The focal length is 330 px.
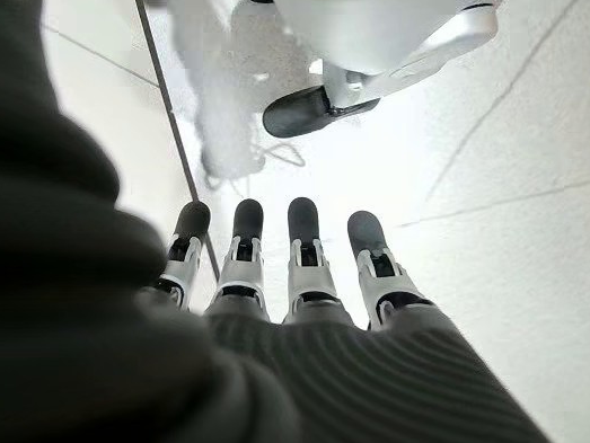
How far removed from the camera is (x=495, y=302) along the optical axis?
567 millimetres

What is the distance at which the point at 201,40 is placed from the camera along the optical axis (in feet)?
1.699

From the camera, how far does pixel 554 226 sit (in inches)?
21.63

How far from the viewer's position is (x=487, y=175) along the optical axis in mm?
542

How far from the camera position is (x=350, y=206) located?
551mm

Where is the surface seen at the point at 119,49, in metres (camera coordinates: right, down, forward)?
(-0.198, -0.196, 0.352)

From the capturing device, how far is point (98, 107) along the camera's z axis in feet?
0.992

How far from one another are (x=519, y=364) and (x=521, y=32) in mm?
499

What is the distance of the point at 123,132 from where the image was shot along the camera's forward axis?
13.57 inches

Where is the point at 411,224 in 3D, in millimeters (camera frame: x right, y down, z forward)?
(178, 5, 554)

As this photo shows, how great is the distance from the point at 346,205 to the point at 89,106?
0.387 m

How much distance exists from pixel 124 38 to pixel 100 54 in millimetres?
69

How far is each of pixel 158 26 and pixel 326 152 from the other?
0.342 m

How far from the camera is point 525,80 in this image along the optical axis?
52.6cm

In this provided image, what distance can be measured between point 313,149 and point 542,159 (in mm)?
327

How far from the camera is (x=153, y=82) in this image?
43.1cm

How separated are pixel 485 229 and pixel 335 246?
0.221 meters

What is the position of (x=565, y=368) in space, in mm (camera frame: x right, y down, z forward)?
(413, 226, 577)
